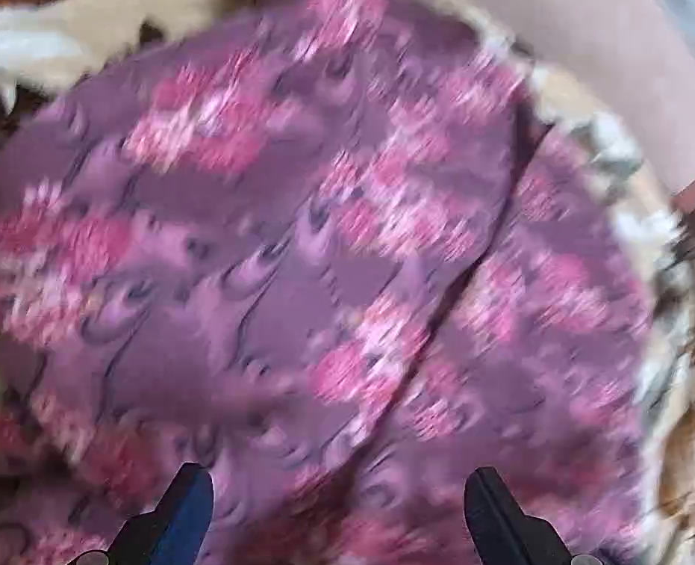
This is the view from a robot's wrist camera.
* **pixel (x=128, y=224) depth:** 13 centimeters
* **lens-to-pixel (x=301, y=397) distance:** 15 centimeters
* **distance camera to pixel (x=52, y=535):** 9 centimeters
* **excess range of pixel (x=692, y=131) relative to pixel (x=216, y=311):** 31 centimeters
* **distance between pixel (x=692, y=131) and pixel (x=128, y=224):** 63 centimeters
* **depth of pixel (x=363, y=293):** 18 centimeters
